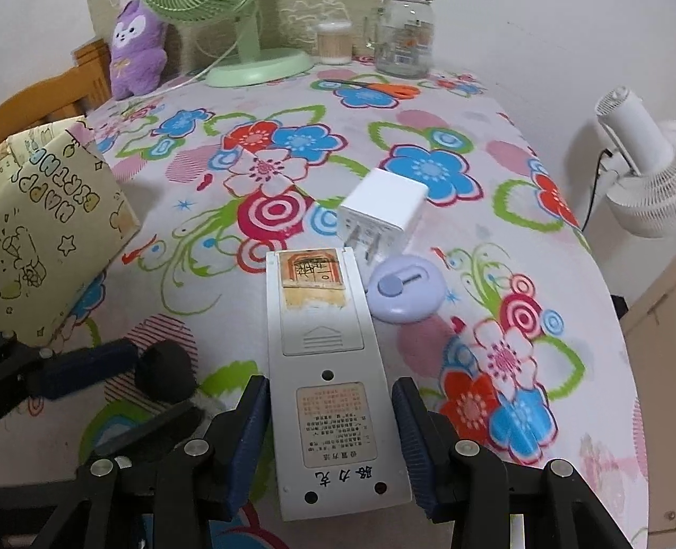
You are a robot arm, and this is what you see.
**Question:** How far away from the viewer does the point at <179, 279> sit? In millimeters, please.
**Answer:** Depth: 175 millimeters.

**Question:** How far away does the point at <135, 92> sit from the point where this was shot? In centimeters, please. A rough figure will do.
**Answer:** It's 45 centimeters away.

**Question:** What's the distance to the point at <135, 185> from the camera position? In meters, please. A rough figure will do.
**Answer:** Approximately 0.24 meters.

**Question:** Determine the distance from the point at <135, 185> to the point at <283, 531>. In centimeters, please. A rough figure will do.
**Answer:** About 28 centimeters apart.

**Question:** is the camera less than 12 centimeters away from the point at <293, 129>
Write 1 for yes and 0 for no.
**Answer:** 0

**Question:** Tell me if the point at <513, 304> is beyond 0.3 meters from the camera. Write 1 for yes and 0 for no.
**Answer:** 0

